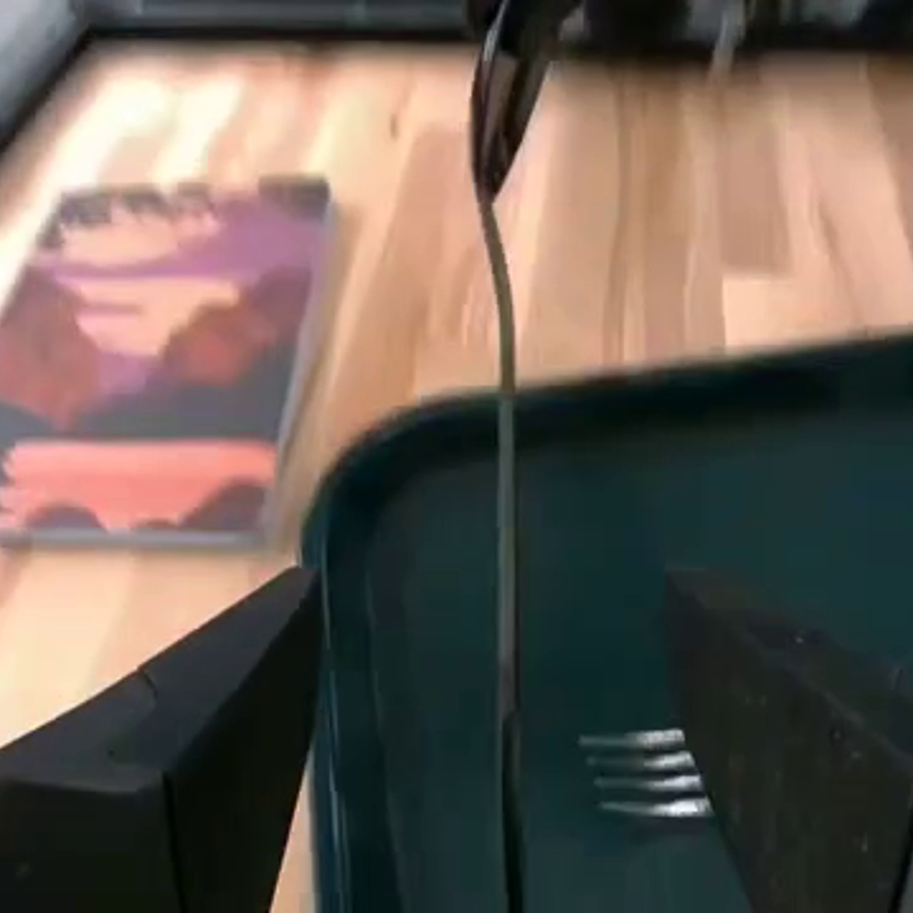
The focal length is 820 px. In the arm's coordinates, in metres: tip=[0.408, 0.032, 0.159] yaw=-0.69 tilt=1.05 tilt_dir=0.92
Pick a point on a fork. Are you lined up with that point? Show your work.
Fork: pixel (642, 764)
Where the gripper would land if lowered vertically: (510, 898)
Offset right in the image ≈ 0.043 m
Offset up in the image ≈ 0.037 m
Image right, in the arm's axes = (cos(yaw), sin(yaw)) = (cos(-0.69), sin(-0.69)) = (0.771, -0.637)
Image up, in the arm's axes = (-sin(yaw), cos(yaw)) = (0.637, 0.771)
Move = offset right · image right + offset up · image up = 0.043 · (0.771, -0.637) + 0.037 · (0.637, 0.771) = (0.057, 0.001) m
New position = tip + move = (0.408, 0.032) + (0.057, 0.001) = (0.465, 0.033) m
Length of the move = √(0.057² + 0.001²) = 0.057 m
Lined up (within 0.02 m)? 0.057 ≥ 0.02, so no
